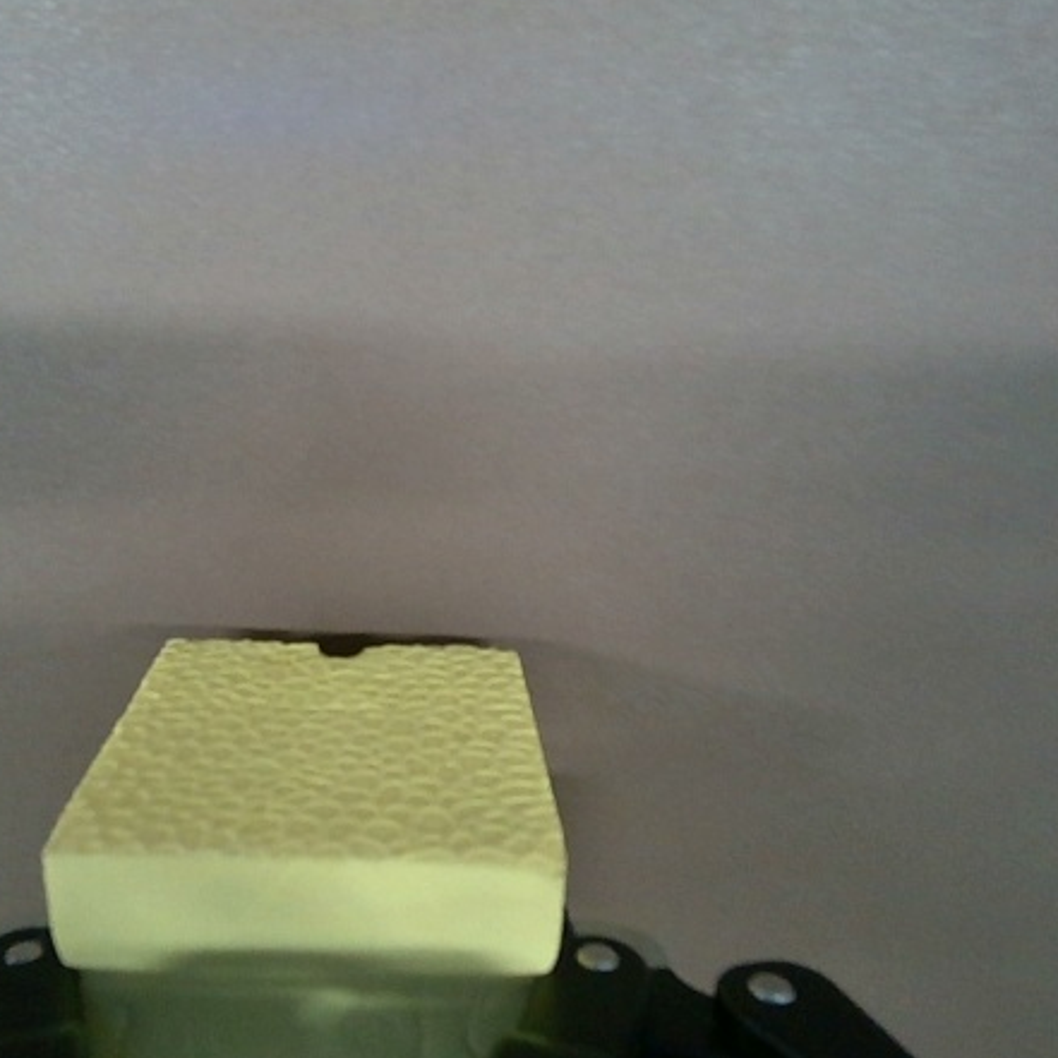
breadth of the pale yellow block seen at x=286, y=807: 6.1 cm
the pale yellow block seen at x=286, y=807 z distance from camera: 11.7 cm
